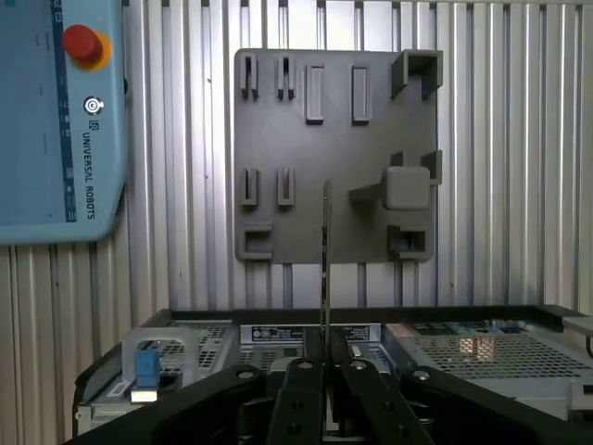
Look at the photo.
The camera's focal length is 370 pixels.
Operator: Camera distance of pixel (157, 414)?
a. 66.1 centimetres
b. 32.8 centimetres
c. 16.3 centimetres
d. 8.1 centimetres
Robot: d
Operator: Camera distance of pixel (567, 310)?
a. 36.6 centimetres
b. 23.5 centimetres
Robot: a
Operator: Camera distance of pixel (160, 293)?
a. 37.7 centimetres
b. 17.9 centimetres
Robot: a
Operator: Camera distance of pixel (35, 140)?
a. 64.8 centimetres
b. 33.2 centimetres
Robot: b
Operator: Camera distance of pixel (105, 185)?
a. 8.4 centimetres
b. 66.3 centimetres
c. 16.7 centimetres
d. 33.3 centimetres
Robot: d
Operator: Camera distance of pixel (81, 248)?
a. 37.1 centimetres
b. 295.5 centimetres
c. 148.0 centimetres
d. 74.1 centimetres
Robot: a
